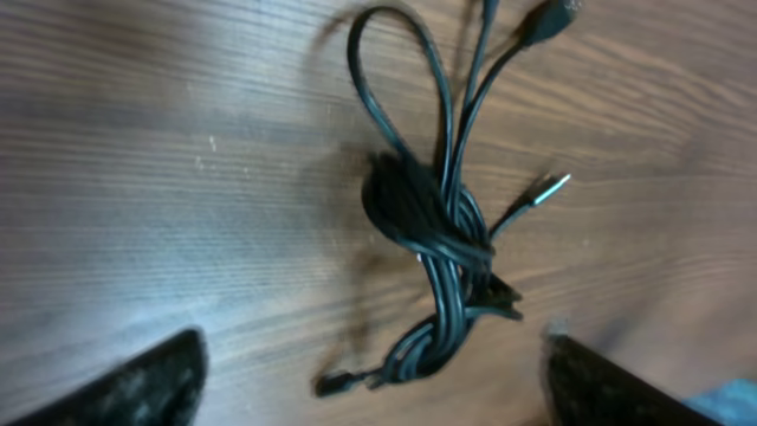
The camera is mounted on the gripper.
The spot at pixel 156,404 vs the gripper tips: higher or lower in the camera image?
lower
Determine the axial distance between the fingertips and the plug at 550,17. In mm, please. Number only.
157
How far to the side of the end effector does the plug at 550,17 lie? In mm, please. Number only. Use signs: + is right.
91
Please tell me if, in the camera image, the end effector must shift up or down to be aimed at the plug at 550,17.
up
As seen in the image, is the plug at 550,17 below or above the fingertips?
above
